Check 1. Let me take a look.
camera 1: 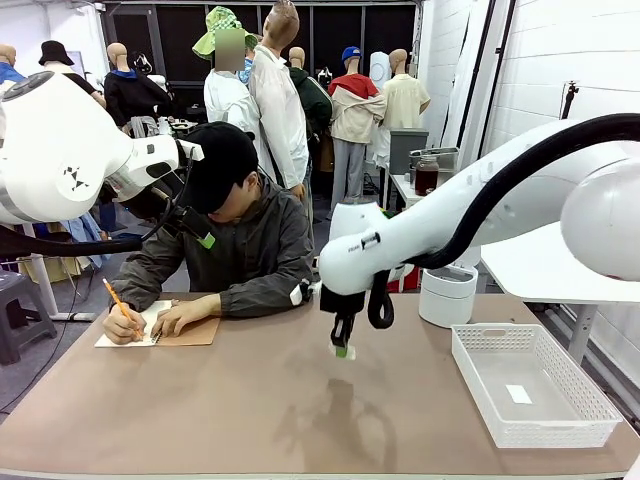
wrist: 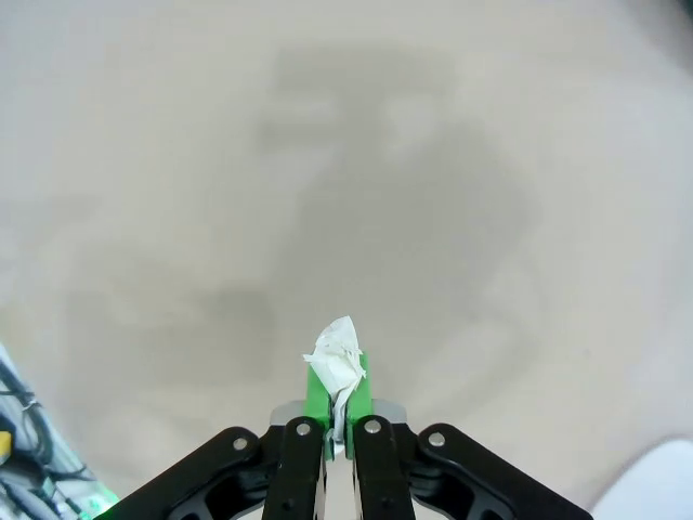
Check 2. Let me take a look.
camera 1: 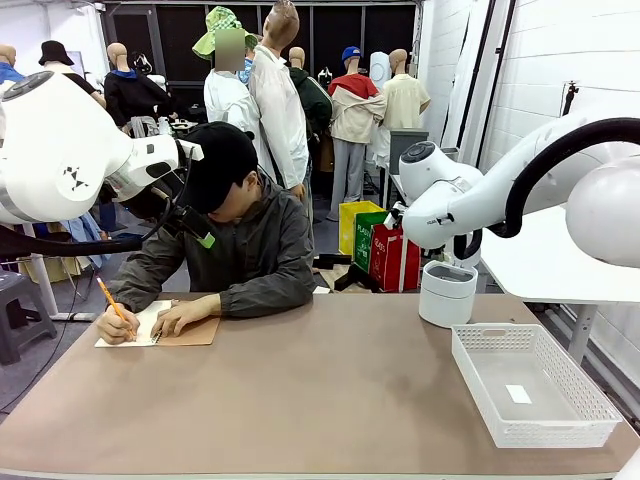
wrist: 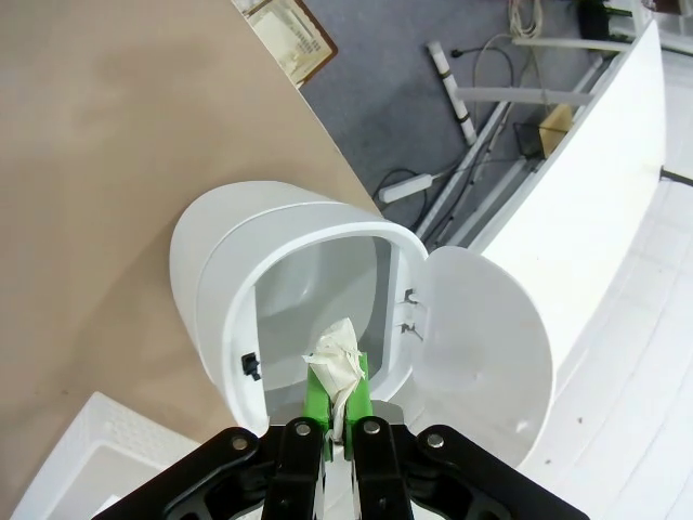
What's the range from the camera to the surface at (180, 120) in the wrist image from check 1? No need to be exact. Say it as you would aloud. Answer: Sixteen centimetres
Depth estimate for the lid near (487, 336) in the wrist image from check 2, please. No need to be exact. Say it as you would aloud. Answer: Eighteen centimetres
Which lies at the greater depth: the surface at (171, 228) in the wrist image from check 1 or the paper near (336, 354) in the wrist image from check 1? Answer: The surface at (171, 228) in the wrist image from check 1
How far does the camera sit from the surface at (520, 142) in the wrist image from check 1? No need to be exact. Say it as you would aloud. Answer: Seventeen centimetres
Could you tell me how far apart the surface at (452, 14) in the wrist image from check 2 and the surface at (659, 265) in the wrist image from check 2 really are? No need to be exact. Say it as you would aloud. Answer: One hundred thirty-eight centimetres
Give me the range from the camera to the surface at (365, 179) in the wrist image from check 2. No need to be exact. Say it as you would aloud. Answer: One hundred forty-five centimetres
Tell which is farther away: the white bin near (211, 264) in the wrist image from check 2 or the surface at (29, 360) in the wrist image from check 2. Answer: The surface at (29, 360) in the wrist image from check 2
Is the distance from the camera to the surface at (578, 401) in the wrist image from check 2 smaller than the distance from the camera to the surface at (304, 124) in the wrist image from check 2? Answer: No
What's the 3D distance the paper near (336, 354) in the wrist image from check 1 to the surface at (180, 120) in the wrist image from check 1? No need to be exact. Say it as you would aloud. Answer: Thirteen centimetres
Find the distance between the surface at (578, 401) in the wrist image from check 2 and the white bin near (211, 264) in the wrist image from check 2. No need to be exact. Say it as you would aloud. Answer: One hundred thirty-nine centimetres
